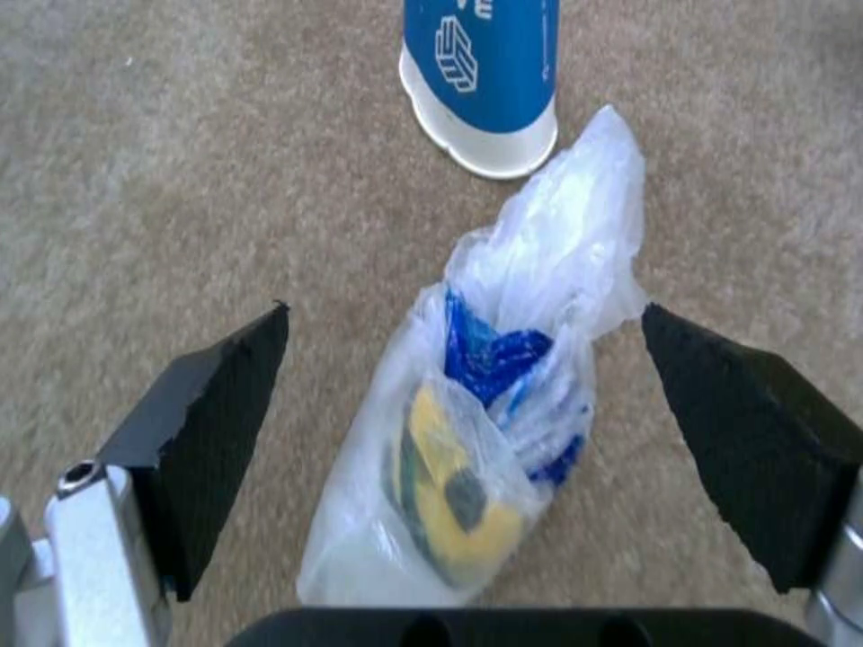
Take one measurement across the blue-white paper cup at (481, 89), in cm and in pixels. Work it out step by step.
True size ≈ 8.6 cm
Edge pixels: (405, 89), (554, 89)
Size in the image = 554 − 405 = 149 px
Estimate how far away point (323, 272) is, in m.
0.218
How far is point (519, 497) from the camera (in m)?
0.129
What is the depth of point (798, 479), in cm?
7.8
